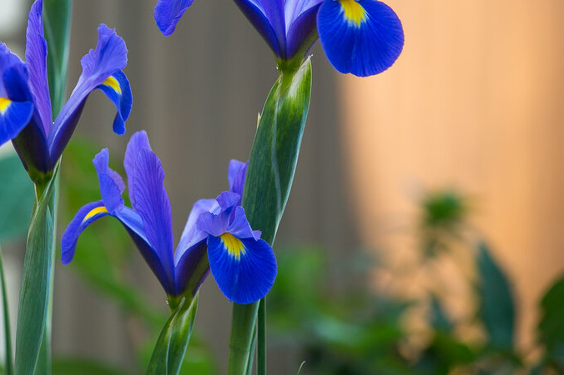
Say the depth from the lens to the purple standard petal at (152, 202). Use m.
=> around 0.563 meters
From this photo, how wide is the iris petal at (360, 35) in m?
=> around 0.033 meters
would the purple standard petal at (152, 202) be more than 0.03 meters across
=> no
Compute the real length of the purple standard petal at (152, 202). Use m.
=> around 0.065 meters
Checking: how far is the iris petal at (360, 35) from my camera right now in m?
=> around 0.518 meters
